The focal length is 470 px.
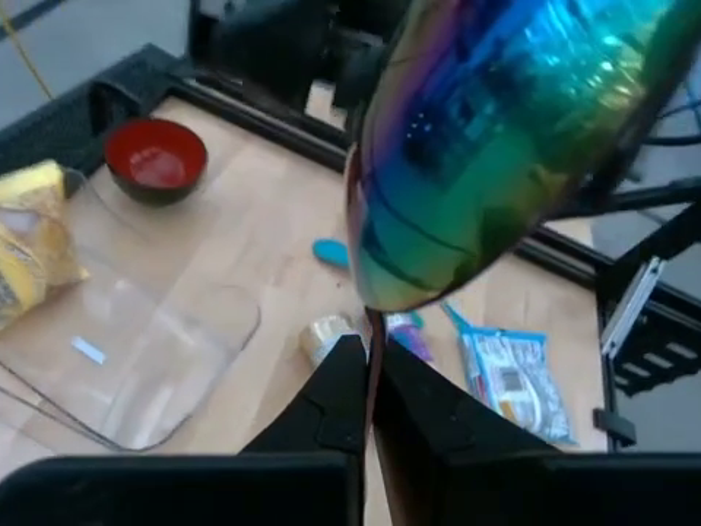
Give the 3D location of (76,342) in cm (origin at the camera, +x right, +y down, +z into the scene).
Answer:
(-26.9, 7.8, 44.3)

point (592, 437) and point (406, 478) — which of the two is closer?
point (406, 478)

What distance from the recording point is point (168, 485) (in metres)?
0.035

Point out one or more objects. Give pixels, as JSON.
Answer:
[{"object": "iridescent spoon", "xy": [510, 124]}]

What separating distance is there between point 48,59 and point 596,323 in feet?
6.714

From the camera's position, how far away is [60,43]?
1.817m

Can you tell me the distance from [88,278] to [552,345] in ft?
1.946

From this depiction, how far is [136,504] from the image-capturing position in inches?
1.38

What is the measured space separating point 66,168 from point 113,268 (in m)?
0.135

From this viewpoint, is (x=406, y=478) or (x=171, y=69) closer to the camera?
(x=406, y=478)

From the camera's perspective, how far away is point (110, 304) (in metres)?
0.477

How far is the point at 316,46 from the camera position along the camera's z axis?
0.168 m

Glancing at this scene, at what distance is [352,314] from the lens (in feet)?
1.896

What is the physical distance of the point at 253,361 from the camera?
1.635 ft

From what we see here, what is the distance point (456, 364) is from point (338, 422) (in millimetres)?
551

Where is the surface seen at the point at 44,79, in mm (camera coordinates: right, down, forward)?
(-1145, -687, 1683)

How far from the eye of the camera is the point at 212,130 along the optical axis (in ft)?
2.193
